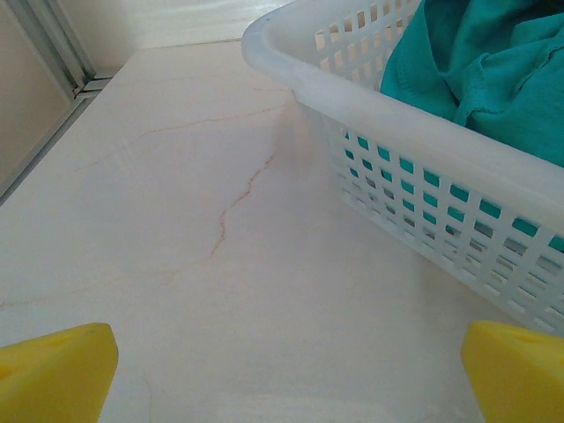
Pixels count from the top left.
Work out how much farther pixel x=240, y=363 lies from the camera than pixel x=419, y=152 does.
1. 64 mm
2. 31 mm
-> 1
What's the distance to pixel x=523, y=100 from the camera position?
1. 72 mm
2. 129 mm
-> 2
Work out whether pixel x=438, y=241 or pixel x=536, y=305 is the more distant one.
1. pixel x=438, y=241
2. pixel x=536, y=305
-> 1
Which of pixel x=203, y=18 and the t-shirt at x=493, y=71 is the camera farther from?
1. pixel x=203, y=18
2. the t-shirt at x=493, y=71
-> 1
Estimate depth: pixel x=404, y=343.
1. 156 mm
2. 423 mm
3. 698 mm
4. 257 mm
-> 1
